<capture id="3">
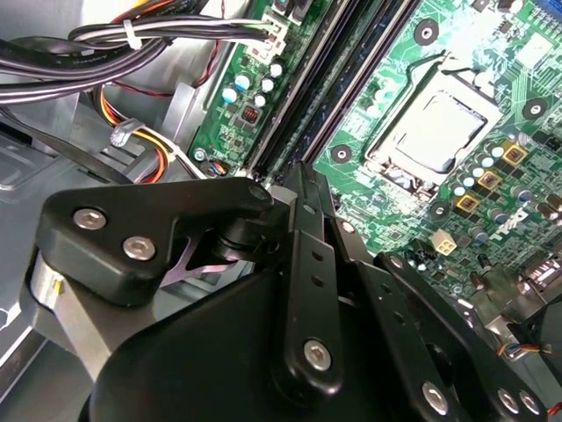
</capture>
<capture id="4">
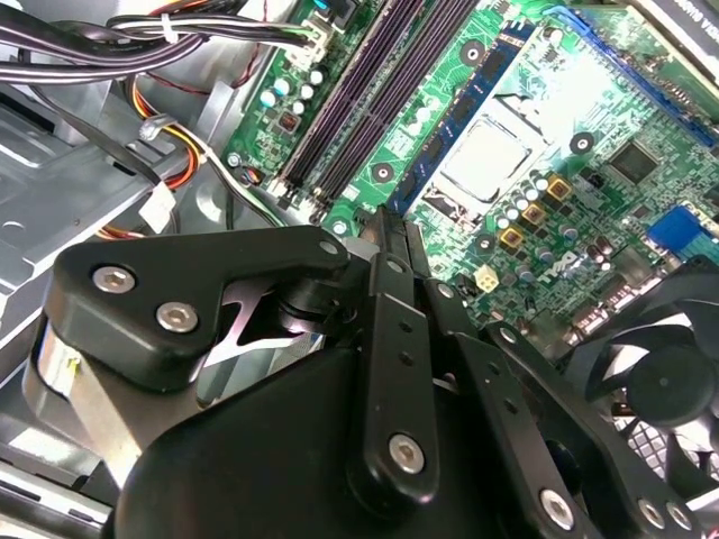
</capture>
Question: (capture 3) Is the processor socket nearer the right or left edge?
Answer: right

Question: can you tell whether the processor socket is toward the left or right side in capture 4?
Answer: right

